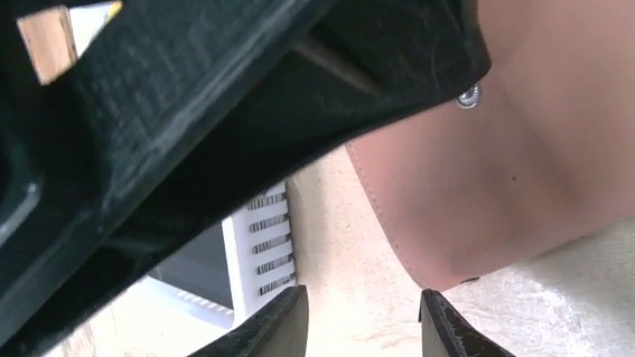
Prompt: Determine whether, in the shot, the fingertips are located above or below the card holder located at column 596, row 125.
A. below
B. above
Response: A

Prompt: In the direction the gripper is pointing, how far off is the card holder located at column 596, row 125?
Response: 1.8 centimetres.

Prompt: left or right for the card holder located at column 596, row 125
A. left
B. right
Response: B

